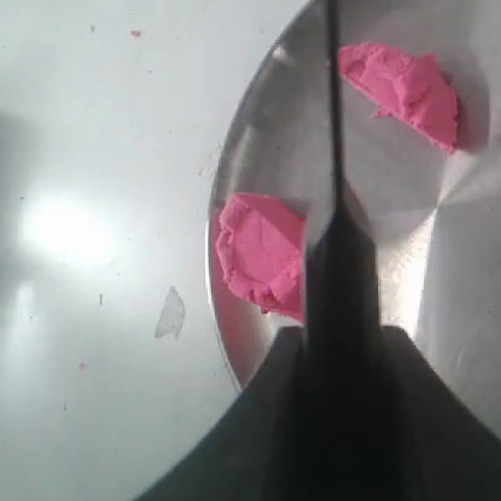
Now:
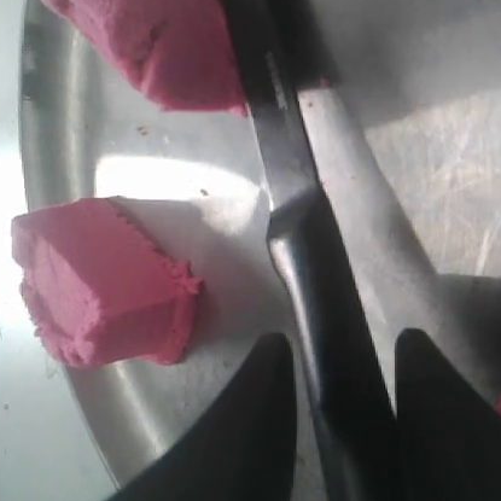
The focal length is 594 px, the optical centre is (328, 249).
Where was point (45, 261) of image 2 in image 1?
[253, 228]
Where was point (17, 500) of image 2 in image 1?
[62, 444]
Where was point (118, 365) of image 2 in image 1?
[256, 322]
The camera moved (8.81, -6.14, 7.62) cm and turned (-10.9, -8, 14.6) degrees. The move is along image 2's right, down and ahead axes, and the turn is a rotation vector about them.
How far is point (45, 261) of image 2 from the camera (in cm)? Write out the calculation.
Match in image 1: (253, 228)
Lens distortion: small
Corrected for the turn = (253, 228) rotated by (10.9, 8, -14.6) degrees = (318, 124)
Disparity in x = 318 − 45 = 273 px
Pixels from centre = 318 − 328 = -10 px
Depth = (focal length × move right − pixels from centre × move ahead) / disparity = (594 × 8.81 − (-10) × 7.62) / 273 = (5233.14 − (-76.2)) / 273 = 5309.34 / 273 = 19.4 cm
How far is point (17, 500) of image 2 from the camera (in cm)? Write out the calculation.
Match in image 1: (62, 444)
Lens distortion: small
Corrected for the turn = (62, 444) rotated by (10.9, 8, -14.6) degrees = (204, 364)
Disparity in x = 204 − 17 = 187 px
Pixels from centre = 204 − 328 = -124 px
Depth = (focal length × move right − pixels from centre × move ahead) / disparity = (594 × 8.81 − (-124) × 7.62) / 187 = (5233.14 − (-944.88)) / 187 = 6178.02 / 187 = 33.0 cm
